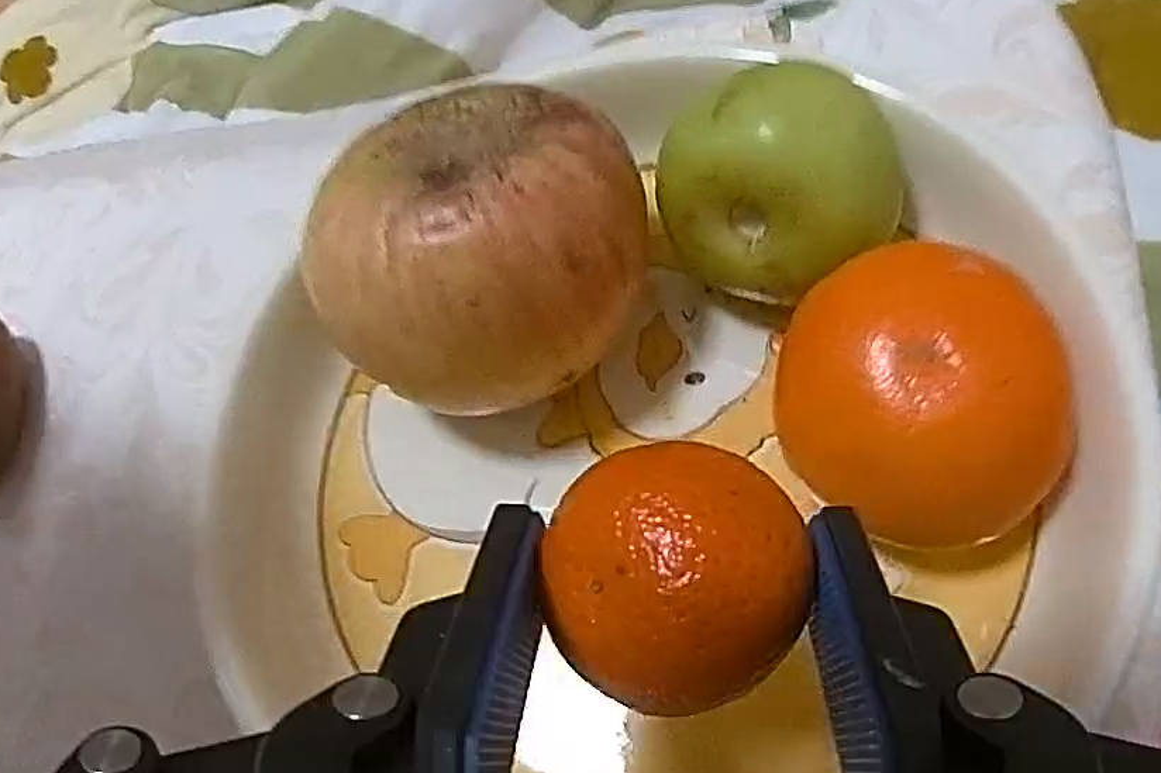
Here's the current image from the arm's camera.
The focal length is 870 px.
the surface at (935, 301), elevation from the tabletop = 0.051m
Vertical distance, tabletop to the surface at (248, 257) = 0.000m
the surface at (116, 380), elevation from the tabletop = 0.000m
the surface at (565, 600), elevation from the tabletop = 0.076m
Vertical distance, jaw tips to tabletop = 0.053m
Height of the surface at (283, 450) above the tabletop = 0.018m
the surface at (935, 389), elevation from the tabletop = 0.049m
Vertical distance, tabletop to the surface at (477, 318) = 0.056m
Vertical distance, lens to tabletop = 0.183m
